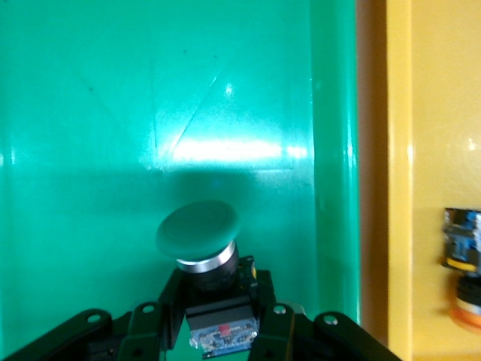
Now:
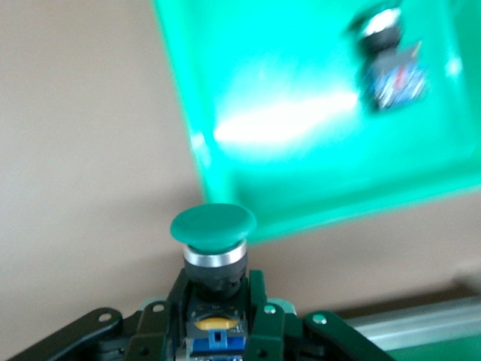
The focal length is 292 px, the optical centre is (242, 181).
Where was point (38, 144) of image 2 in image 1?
out of view
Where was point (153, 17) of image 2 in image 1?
out of view
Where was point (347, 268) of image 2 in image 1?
out of view
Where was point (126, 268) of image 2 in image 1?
out of view
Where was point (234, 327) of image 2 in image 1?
moved
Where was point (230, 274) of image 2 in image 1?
moved
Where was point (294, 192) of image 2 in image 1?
out of view
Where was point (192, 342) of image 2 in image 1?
moved
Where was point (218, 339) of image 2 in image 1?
moved
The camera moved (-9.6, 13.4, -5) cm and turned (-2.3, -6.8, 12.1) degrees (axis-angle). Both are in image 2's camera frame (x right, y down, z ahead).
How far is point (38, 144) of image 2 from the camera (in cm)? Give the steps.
Same point in image 1: out of view, so can't triangulate
Estimated depth ≈ 26.9 cm
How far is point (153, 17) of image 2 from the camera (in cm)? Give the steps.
Same point in image 1: out of view, so can't triangulate
Estimated depth ≈ 25.4 cm
